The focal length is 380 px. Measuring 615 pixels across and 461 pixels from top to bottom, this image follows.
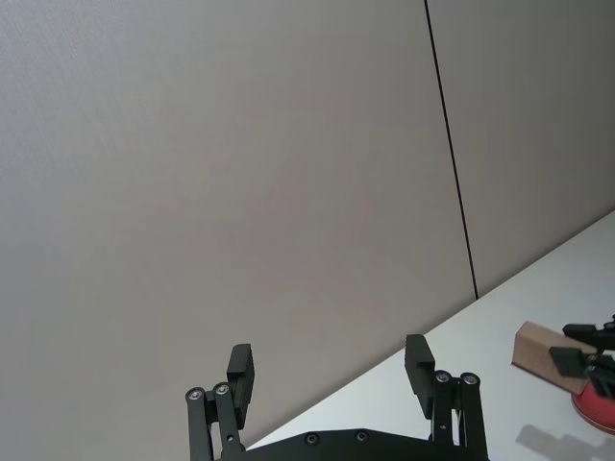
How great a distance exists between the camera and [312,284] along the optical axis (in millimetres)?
414

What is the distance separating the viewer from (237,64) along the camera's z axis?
0.346 m

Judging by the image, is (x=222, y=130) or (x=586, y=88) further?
(x=586, y=88)

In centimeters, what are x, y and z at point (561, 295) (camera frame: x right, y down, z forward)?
(33.1, 9.3, 49.2)

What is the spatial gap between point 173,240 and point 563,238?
0.610 metres

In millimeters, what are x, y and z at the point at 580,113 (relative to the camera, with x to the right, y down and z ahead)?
(430, -176, 593)

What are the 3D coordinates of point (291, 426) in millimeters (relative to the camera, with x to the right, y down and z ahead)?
(-18, 214, 398)

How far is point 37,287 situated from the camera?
300mm

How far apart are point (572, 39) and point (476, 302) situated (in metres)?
0.416

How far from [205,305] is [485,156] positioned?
40.6 centimetres

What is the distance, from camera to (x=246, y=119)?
14.03 inches

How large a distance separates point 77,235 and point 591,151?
2.427ft

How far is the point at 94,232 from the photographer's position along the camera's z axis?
312 millimetres

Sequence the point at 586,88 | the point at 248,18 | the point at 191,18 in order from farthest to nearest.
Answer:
1. the point at 586,88
2. the point at 248,18
3. the point at 191,18

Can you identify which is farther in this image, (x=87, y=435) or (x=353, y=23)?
(x=353, y=23)

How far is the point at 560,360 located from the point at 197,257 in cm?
29.4

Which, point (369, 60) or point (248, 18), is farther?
point (369, 60)

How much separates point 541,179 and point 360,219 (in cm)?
33.2

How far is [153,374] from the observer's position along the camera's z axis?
1.148 ft

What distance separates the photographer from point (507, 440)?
330 mm

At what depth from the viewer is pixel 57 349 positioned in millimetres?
312

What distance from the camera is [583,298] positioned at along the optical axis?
1.576ft

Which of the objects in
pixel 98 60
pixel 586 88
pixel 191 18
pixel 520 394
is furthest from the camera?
pixel 586 88
